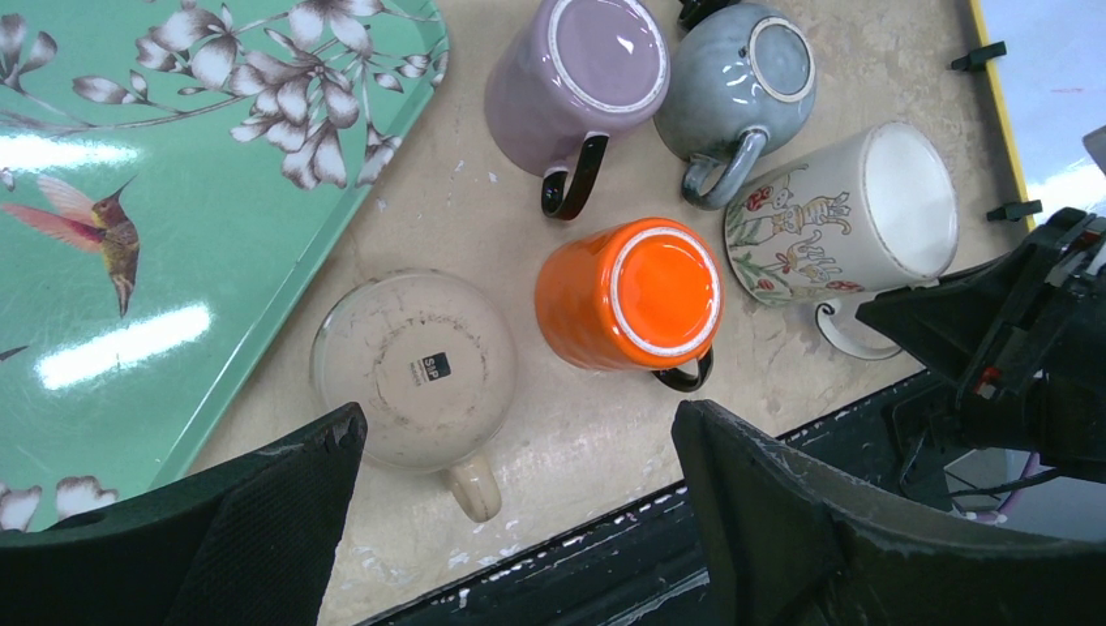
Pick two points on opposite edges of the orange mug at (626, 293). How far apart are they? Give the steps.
Physical size ≈ 11.4 cm
Edge pixels: (537, 274), (721, 314)
Apparent size = √((721 - 537)² + (314 - 274)²) = 188 px
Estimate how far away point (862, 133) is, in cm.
33.2
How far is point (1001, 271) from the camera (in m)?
0.30
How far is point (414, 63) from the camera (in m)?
0.33
